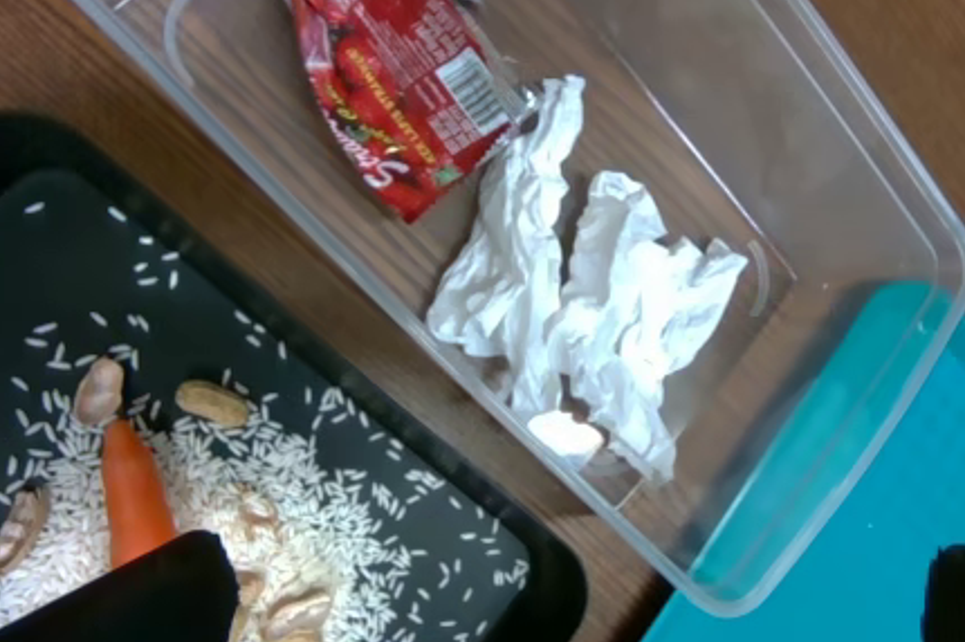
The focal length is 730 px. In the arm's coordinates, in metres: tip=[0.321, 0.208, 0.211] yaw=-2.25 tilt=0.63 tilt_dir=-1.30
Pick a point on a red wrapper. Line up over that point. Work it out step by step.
Red wrapper: at (382, 61)
Where the gripper would land: (366, 417)
Offset right in the picture ≈ 0.000 m
Offset up in the picture ≈ 0.139 m
Picture right, in the arm's axes = (cos(yaw), sin(yaw)) = (cos(-2.25), sin(-2.25)) = (-0.628, -0.778)
Picture up, in the arm's axes = (-sin(yaw), cos(yaw)) = (0.778, -0.628)
Move = offset right · picture right + offset up · picture up = 0.000 · (-0.628, -0.778) + 0.139 · (0.778, -0.628) = (0.108, -0.087) m
New position = tip + move = (0.321, 0.208) + (0.108, -0.087) = (0.429, 0.121) m
Length of the move = √(0.108² + (-0.087)²) = 0.139 m
Already lined up (within 0.02 m)? 0.139 ≥ 0.02, so no
